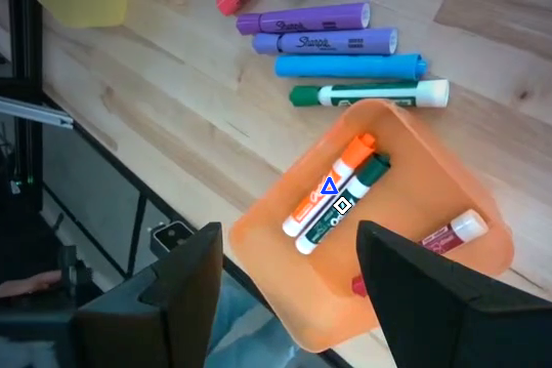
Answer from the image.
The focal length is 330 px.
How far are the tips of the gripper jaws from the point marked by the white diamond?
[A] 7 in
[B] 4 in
[A]

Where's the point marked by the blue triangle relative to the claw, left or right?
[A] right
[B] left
[A]

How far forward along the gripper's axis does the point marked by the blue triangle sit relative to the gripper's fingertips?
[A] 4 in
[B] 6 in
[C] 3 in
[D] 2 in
[B]

